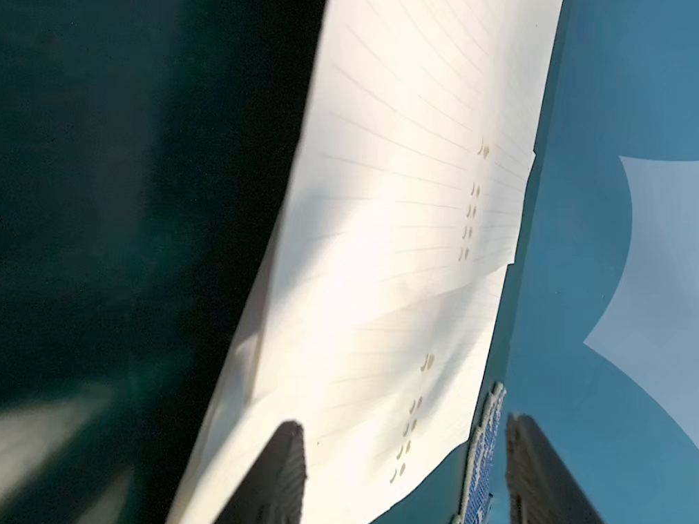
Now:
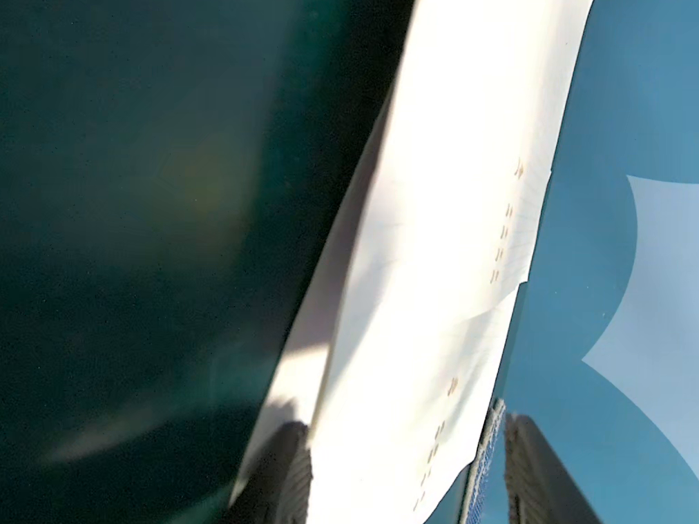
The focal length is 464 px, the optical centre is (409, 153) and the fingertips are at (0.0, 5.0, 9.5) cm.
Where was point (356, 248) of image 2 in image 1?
[284, 222]
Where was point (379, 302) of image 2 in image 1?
[317, 275]
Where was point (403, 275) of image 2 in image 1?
[344, 249]
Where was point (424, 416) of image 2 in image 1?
[392, 388]
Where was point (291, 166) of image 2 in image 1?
[198, 139]
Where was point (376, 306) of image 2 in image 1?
[313, 279]
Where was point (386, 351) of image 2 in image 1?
[328, 320]
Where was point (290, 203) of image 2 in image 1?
[199, 174]
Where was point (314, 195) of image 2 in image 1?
[229, 168]
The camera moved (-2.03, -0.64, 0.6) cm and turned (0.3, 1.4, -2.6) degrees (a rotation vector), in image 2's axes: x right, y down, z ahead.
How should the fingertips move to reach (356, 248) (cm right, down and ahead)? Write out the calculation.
In image 1: (284, 222)
Lens distortion: small
With the camera's turn undone = (284, 222) rotated by (-0.3, -1.4, 2.6) degrees = (269, 219)
Shift in x = 269 - 356 = -87 px
Pixels from centre = 269 - 409 = -140 px
Depth = (focal length · move right - pixels from centre · move ahead) / shift = (464 · (-2.03) - (-140) · 0.6) / (-87) = (-941.92 - (-84)) / (-87) = -857.92 / (-87) = 9.9 cm
Right of the camera = (x - centre x) · depth / focal length = (356 - 409) · 9.9 / 464 = -1.1 cm
Down from the camera = (y - centre y) · depth / focal length = (248 - 153) · 9.9 / 464 = 2.0 cm
From the fingertips = (right, down, depth) - fingertips = (-1.1, 2.0, 9.9) - (0.0, 5.0, 9.5) = (-1.1, -3.0, 0.4) cm
Between the fingers? no
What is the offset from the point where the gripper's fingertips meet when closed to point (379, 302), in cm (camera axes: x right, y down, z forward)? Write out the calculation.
In image 1: (317, 275)
Lens distortion: small
With the camera's turn undone = (317, 275) rotated by (-0.3, -1.4, 2.6) degrees = (299, 274)
Shift in x = 299 - 379 = -80 px
Pixels from centre = 299 - 409 = -110 px
Depth = (focal length · move right - pixels from centre · move ahead) / shift = (464 · (-2.03) - (-110) · 0.6) / (-80) = (-941.92 - (-66)) / (-80) = -875.92 / (-80) = 10.9 cm
Right of the camera ≈ -0.7 cm
Down from the camera ≈ 3.3 cm
From the fingertips = (right, down, depth) - fingertips = (-0.7, 3.3, 10.9) - (0.0, 5.0, 9.5) = (-0.7, -1.7, 1.4) cm
Between the fingers? no
